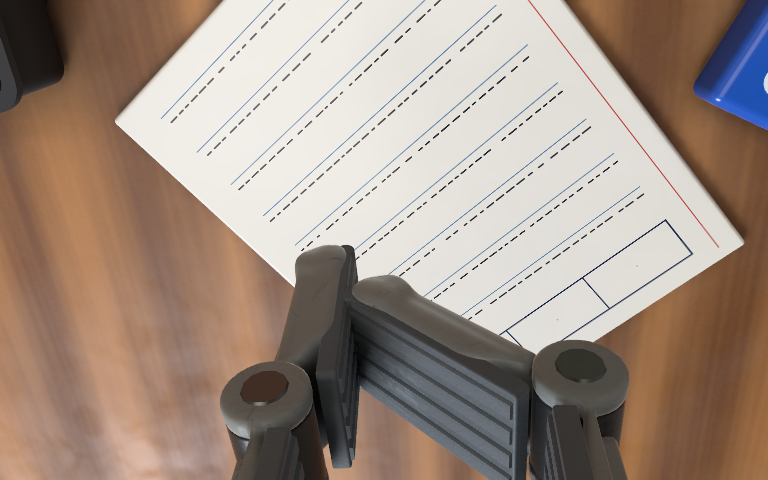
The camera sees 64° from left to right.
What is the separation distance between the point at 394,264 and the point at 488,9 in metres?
0.124

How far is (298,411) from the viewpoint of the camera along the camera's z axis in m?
0.098

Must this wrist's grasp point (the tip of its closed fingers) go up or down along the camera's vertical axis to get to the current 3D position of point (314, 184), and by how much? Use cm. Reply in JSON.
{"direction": "up", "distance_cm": 4.4}

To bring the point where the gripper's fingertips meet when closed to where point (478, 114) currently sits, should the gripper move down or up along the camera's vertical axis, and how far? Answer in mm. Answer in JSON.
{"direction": "up", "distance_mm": 73}

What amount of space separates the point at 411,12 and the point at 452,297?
13.7 cm

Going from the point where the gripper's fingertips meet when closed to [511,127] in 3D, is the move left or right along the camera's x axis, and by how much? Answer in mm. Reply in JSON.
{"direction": "right", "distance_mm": 54}

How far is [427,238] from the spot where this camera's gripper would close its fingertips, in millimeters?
165

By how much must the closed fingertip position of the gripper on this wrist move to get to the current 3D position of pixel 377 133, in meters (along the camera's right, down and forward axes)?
(-0.006, -0.065, 0.142)

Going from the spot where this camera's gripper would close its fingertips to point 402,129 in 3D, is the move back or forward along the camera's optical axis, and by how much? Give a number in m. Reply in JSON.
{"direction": "forward", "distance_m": 0.141}

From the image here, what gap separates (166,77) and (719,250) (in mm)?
266

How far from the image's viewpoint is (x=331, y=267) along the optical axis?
0.132m

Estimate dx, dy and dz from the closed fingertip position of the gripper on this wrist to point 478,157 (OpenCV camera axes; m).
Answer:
(0.040, -0.055, 0.145)

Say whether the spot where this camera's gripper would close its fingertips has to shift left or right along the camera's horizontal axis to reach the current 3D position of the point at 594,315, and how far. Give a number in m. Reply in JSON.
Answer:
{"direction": "right", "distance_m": 0.103}

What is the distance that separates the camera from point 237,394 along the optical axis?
3.95 inches

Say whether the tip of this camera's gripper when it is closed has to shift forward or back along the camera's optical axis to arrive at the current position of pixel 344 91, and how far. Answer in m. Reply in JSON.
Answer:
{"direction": "forward", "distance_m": 0.135}

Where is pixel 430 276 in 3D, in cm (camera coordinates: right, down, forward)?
(2.3, 1.8, 30.7)

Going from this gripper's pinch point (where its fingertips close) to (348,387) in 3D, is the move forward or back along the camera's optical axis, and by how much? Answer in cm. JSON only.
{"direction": "back", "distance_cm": 2.1}

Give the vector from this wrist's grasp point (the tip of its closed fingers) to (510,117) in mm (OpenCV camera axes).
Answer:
(53, -71, 136)

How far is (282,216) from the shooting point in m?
0.296

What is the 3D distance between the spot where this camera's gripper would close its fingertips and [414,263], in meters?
0.169
